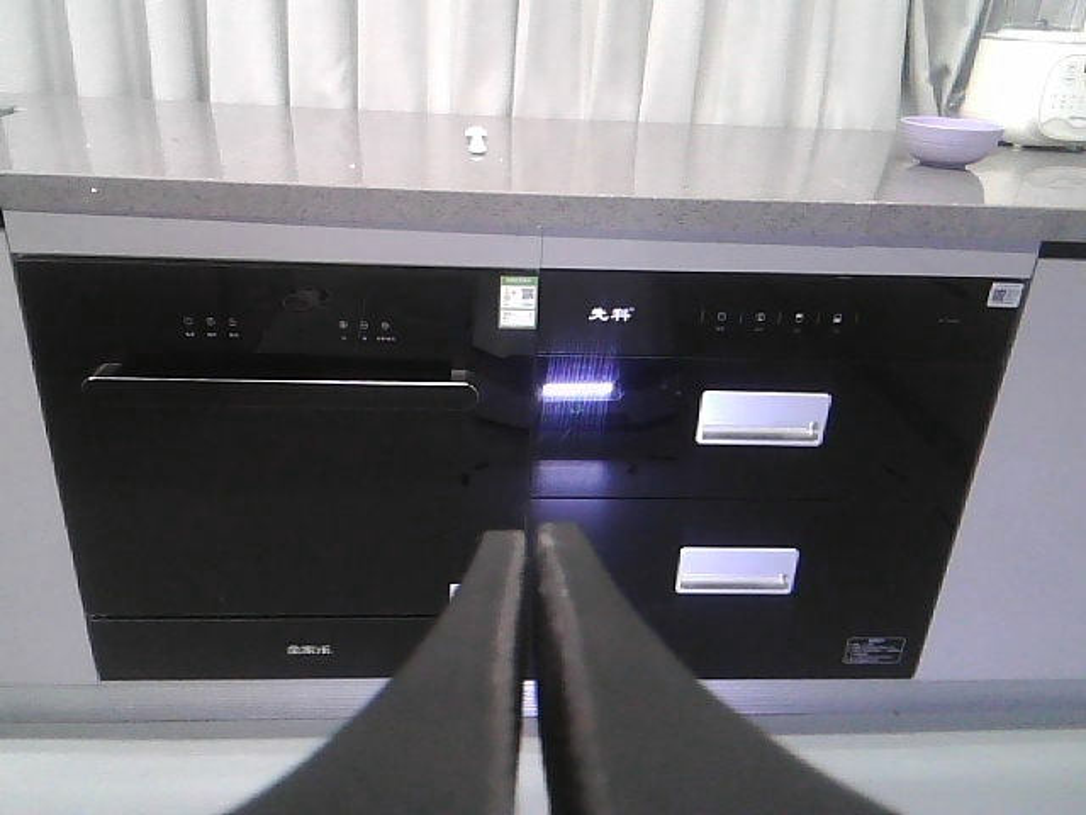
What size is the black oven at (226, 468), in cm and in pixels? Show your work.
Actual size ≈ 57.5 cm
Edges: (56, 468), (526, 468)
Size in pixels = 526 - 56 = 470 px
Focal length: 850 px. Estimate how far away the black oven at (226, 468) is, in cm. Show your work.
Distance = focal length · actual size / size in pixels = 850 · 57.5 / 470 = 104.0 cm
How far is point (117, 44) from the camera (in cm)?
148.7
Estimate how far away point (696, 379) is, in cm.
105.4
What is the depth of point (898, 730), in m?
1.328
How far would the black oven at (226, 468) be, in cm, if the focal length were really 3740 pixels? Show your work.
Distance = focal length · actual size / size in pixels = 3740 · 57.5 / 470 = 457.6 cm
